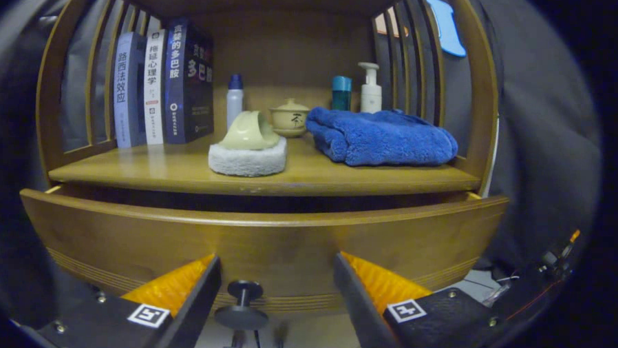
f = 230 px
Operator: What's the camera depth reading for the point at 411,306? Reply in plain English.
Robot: The z-distance from the camera to the point at 411,306 is 2.8 in.
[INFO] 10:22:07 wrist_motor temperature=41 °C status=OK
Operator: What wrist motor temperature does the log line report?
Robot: The log line reports a wrist motor temperature of 41 °C.
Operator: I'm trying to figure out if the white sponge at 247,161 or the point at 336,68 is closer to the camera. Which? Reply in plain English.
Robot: For the white sponge at 247,161 versus the point at 336,68, closer to the camera is the white sponge at 247,161.
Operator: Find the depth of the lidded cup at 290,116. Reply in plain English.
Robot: From the lens, the lidded cup at 290,116 is about 15.6 in away.
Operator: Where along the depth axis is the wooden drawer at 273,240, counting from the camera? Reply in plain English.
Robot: The wooden drawer at 273,240 lies at roughly 5.3 in from the camera.
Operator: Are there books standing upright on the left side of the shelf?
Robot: Yes, several books stand upright on the left side of the shelf.
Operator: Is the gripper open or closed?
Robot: The gripper is open.
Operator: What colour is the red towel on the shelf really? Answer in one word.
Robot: Blue
